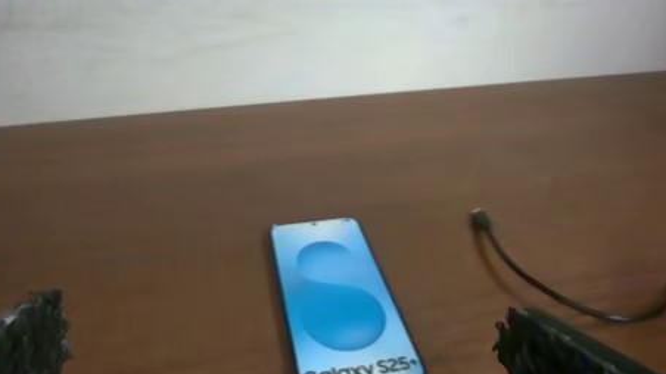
Question: How far is pixel (456, 259) from me, looking through this camera? Reply in plain English.
Answer: Around 0.389 metres.

Question: From where this photo was taken, how far away is pixel (130, 277)? Reply in plain English.
Answer: Estimated at 0.351 metres.

Question: Estimate, in the real 3D scene, the distance from pixel (155, 223) to pixel (626, 49). Reply in plain English.
Answer: approx 0.748 metres

